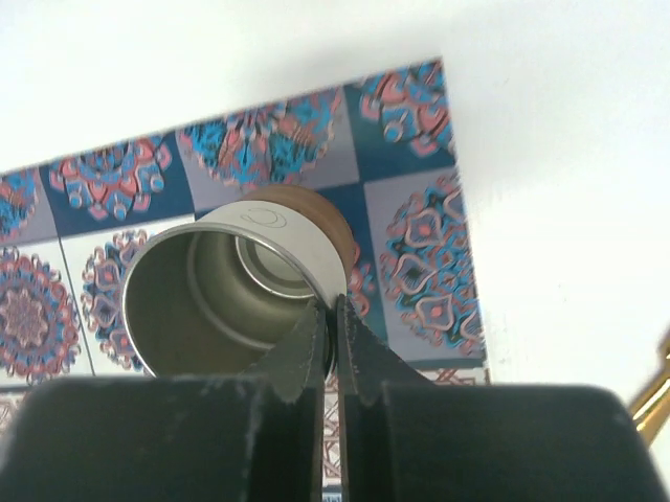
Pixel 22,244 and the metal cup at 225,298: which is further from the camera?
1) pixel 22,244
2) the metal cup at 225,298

1) pixel 22,244

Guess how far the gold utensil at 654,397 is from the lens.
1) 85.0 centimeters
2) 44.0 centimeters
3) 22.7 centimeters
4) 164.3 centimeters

3) 22.7 centimeters

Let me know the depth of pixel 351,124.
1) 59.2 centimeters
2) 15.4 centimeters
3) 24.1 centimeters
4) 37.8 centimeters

3) 24.1 centimeters

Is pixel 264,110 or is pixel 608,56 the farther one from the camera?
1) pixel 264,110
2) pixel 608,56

1) pixel 264,110

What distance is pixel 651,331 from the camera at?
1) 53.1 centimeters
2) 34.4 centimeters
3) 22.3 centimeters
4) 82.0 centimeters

3) 22.3 centimeters

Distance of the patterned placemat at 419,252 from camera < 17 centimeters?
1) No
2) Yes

1) No

